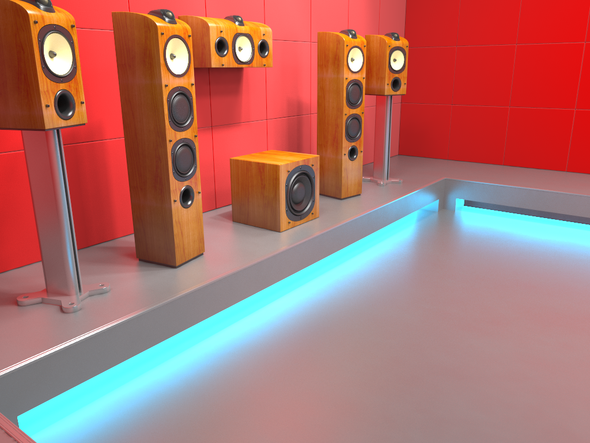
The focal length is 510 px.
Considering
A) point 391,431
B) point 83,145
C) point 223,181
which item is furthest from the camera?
point 223,181

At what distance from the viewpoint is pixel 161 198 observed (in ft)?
7.02

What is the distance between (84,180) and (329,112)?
5.11 feet

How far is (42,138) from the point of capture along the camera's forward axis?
1733 mm

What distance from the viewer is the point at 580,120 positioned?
403 centimetres

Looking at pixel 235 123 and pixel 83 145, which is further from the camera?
pixel 235 123

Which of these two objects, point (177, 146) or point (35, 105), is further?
point (177, 146)

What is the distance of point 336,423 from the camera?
1.61 metres

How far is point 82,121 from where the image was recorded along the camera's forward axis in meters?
1.79

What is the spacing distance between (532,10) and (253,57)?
101 inches

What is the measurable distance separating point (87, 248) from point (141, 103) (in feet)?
2.70

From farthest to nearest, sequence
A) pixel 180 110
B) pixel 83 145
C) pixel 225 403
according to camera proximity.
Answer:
pixel 83 145 → pixel 180 110 → pixel 225 403

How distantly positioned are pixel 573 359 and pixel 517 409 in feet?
1.49

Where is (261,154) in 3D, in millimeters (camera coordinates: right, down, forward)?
(-188, -380, 2895)

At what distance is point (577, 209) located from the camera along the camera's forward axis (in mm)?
3467

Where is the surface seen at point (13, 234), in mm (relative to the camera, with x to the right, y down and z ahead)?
(-1203, 55, 2184)

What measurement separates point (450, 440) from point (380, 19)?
12.0 ft

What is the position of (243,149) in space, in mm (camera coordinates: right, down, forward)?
(-327, -456, 3245)

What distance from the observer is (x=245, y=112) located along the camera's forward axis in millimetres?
3205

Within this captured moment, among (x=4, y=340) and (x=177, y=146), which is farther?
(x=177, y=146)

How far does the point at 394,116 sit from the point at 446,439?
372 cm

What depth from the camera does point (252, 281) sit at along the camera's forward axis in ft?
7.48

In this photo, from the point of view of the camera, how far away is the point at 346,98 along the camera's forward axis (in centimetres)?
316
